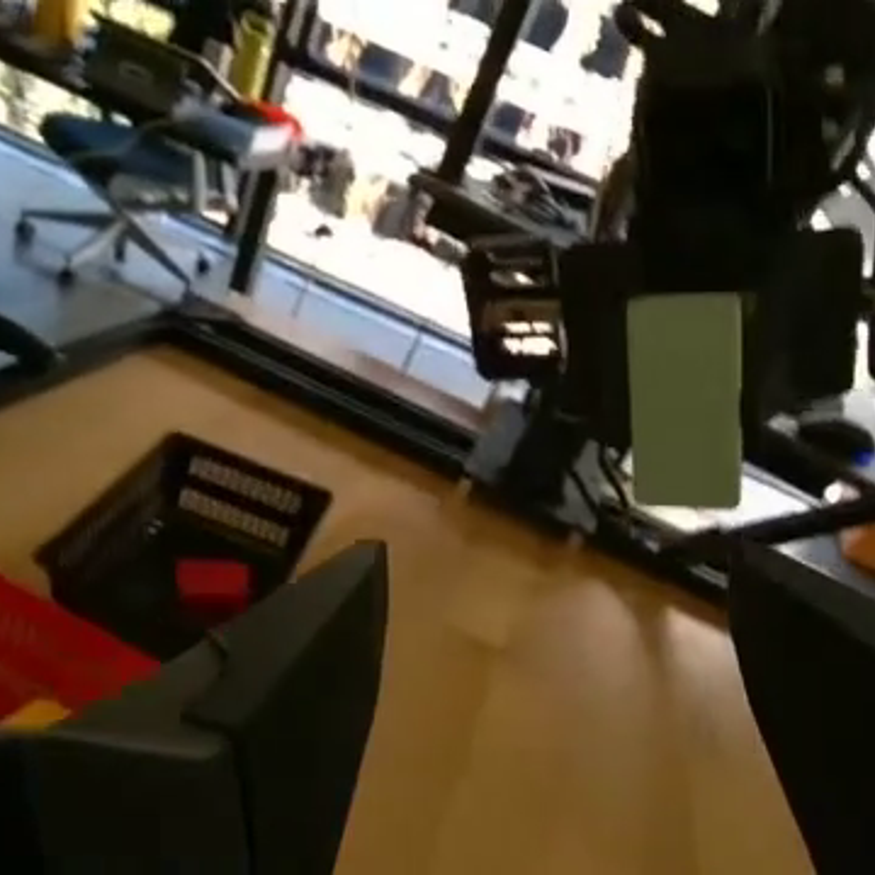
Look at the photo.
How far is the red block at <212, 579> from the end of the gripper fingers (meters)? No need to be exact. 0.37 metres
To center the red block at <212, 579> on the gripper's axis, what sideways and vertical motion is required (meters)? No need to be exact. 0.16 metres to the left; 0.17 metres down
